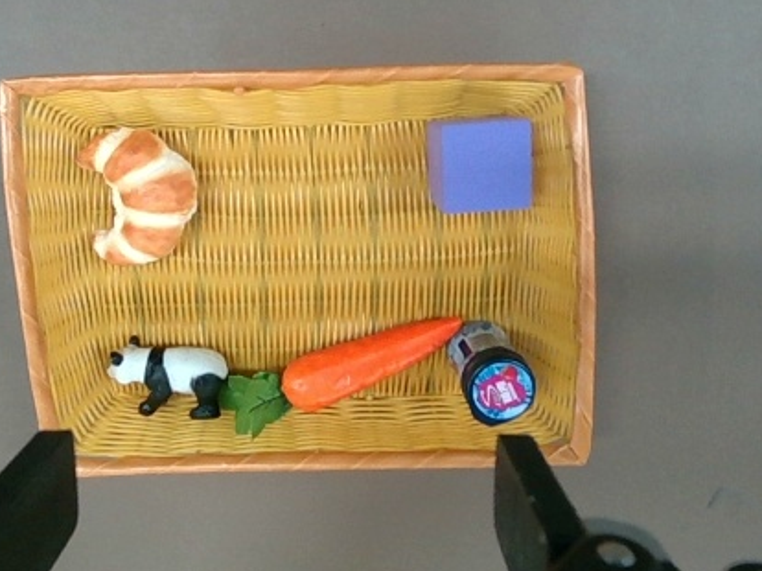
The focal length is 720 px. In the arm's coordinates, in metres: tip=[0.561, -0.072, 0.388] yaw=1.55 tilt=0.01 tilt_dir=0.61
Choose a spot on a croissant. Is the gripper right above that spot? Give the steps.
Croissant: at (144, 194)
Spot straight below the gripper: (315, 240)
Error right in the picture ~ -0.117 m
Error up in the picture ~ 0.043 m
Picture right, in the arm's axes = (cos(yaw), sin(yaw)) = (cos(1.55), sin(1.55)) = (0.021, 1.000)
Picture up, in the arm's axes = (-sin(yaw), cos(yaw)) = (-1.000, 0.021)
Move = error right * picture right + error up * picture up = -0.117 * (0.021, 1.000) + 0.043 * (-1.000, 0.021) = (-0.045, -0.116) m
New position = tip + move = (0.561, -0.072) + (-0.045, -0.116) = (0.516, -0.188) m
Length of the move = sqrt((-0.045)**2 + (-0.116)**2) = 0.124 m
Lined up (within 0.02 m)? 0.124 >= 0.02, so no
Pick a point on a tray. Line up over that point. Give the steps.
Tray: at (297, 87)
Spot straight below the gripper: (315, 240)
Error right in the picture ~ -0.009 m
Error up in the picture ~ 0.113 m
Picture right, in the arm's axes = (cos(yaw), sin(yaw)) = (cos(1.55), sin(1.55)) = (0.021, 1.000)
Picture up, in the arm's axes = (-sin(yaw), cos(yaw)) = (-1.000, 0.021)
Move = error right * picture right + error up * picture up = -0.009 * (0.021, 1.000) + 0.113 * (-1.000, 0.021) = (-0.113, -0.007) m
New position = tip + move = (0.561, -0.072) + (-0.113, -0.007) = (0.448, -0.079) m
Length of the move = sqrt((-0.113)**2 + (-0.007)**2) = 0.113 m
Lined up before the move (within 0.02 m)? 0.113 >= 0.02, so no
